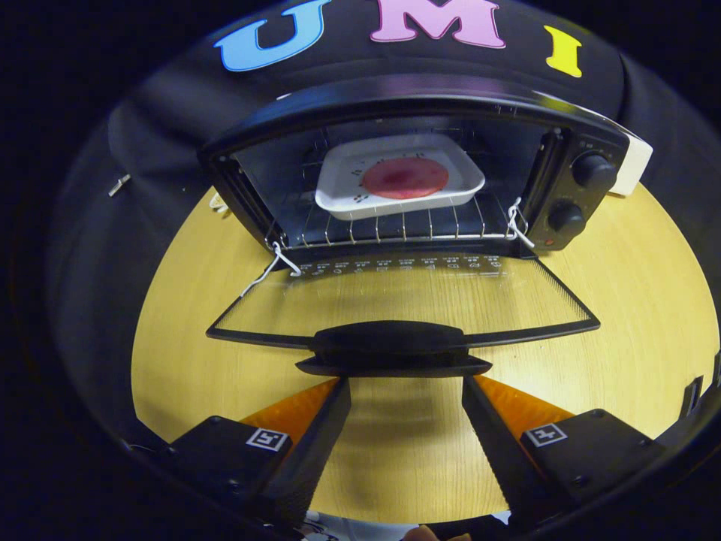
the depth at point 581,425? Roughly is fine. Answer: 4 cm
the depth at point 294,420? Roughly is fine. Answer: 9 cm
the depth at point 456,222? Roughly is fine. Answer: 20 cm
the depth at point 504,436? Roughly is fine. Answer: 6 cm
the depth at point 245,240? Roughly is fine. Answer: 36 cm
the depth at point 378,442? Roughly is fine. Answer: 17 cm
